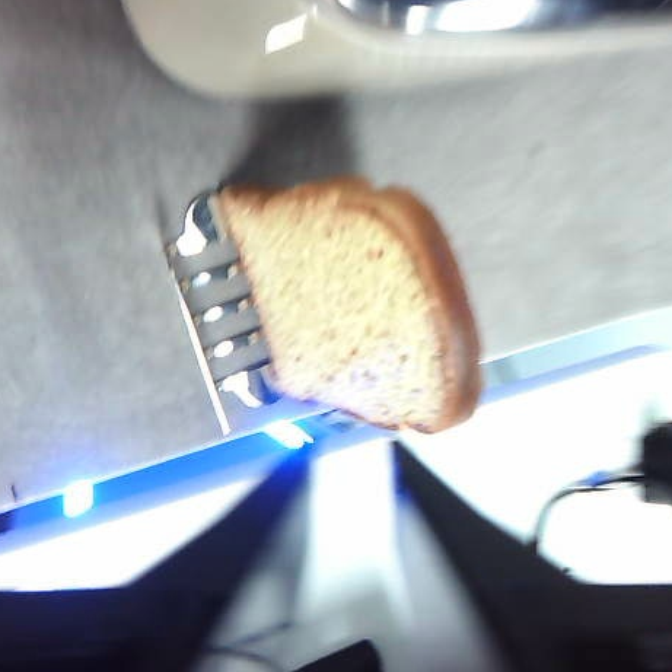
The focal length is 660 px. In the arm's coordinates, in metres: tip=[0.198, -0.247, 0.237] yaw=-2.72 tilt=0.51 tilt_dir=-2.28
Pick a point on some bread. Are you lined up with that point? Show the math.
Bread: pixel (349, 264)
Going straight down, the gripper lands at: (143, 322)
Error right in the picture ≈ 0.064 m
Error up in the picture ≈ 0.031 m
Picture right, in the arm's axes = (cos(yaw), sin(yaw)) = (cos(-2.72), sin(-2.72)) = (-0.912, -0.409)
Picture up, in the arm's axes = (-sin(yaw), cos(yaw)) = (0.409, -0.912)
Move = error right * picture right + error up * picture up = 0.064 * (-0.912, -0.409) + 0.031 * (0.409, -0.912) = (-0.046, -0.054) m
Goal = tip + move = (0.198, -0.247) + (-0.046, -0.054) = (0.152, -0.301) m
Length of the move = sqrt((-0.046)^2 + (-0.054)^2) = 0.071 m
Lined up (within 0.02 m)? 0.071 >= 0.02, so no
